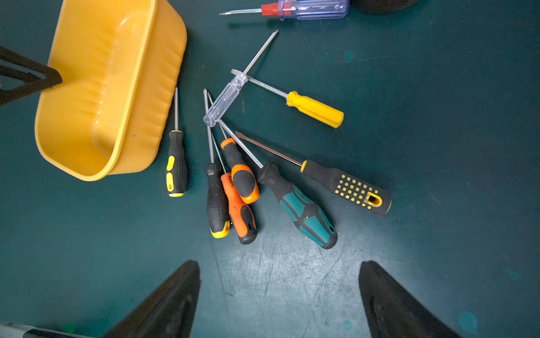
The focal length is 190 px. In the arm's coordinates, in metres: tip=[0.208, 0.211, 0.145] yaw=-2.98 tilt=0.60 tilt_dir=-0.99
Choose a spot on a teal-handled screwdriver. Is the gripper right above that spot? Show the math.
Teal-handled screwdriver: at (303, 206)
Where the gripper would land: (303, 227)
Gap right in the image ≈ 0.000 m
Gap up in the image ≈ 0.020 m
Image right, in the arm's axes = (cos(yaw), sin(yaw)) = (cos(-2.98), sin(-2.98)) = (-0.987, -0.161)
Image up, in the arm's axes = (-sin(yaw), cos(yaw)) = (0.161, -0.987)
Move = gap right × image right + gap up × image up = 0.000 × (-0.987, -0.161) + 0.020 × (0.161, -0.987) = (0.003, -0.020) m
New position = tip + move = (0.208, 0.211) + (0.003, -0.020) = (0.211, 0.191) m
Length of the move = √(0.003² + (-0.020)²) = 0.02022 m
Lined up (within 0.02 m)? 0.02022 ≥ 0.02, so no
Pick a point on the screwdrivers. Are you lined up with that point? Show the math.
Screwdrivers: at (242, 182)
Where the gripper would land: (303, 227)
Gap right in the image ≈ -0.073 m
Gap up in the image ≈ 0.043 m
Image right, in the arm's axes = (cos(yaw), sin(yaw)) = (cos(-2.98), sin(-2.98)) = (-0.987, -0.161)
Image up, in the arm's axes = (-sin(yaw), cos(yaw)) = (0.161, -0.987)
Move = gap right × image right + gap up × image up = -0.073 × (-0.987, -0.161) + 0.043 × (0.161, -0.987) = (0.079, -0.031) m
New position = tip + move = (0.208, 0.211) + (0.079, -0.031) = (0.287, 0.180) m
Length of the move = √(0.079² + (-0.031)²) = 0.085 m
Lined up (within 0.02 m)? 0.085 ≥ 0.02, so no
